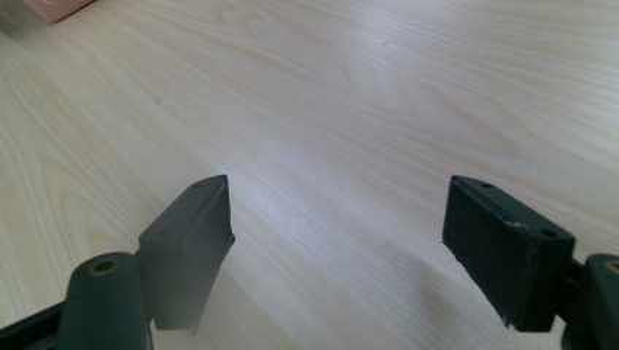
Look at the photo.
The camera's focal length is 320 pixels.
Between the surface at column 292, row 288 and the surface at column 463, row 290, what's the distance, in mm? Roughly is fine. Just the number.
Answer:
70
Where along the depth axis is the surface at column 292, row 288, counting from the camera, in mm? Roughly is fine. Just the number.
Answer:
137
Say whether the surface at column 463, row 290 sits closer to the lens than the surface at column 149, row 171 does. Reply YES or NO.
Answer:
YES
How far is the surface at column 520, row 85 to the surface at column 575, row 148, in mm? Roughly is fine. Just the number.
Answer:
47
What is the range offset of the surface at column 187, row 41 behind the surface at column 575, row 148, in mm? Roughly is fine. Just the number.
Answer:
109
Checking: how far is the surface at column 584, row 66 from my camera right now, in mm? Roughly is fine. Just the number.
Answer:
177
